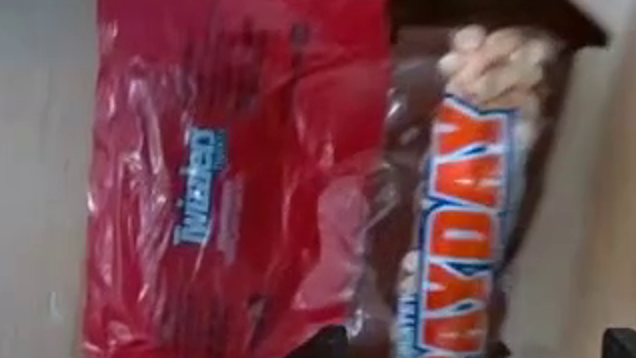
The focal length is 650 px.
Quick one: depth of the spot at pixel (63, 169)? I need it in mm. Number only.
152
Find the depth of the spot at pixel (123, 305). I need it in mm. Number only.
150
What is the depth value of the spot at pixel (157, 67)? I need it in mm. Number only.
141
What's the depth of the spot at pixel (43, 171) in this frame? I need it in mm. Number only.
152
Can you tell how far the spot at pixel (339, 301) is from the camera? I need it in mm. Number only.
134
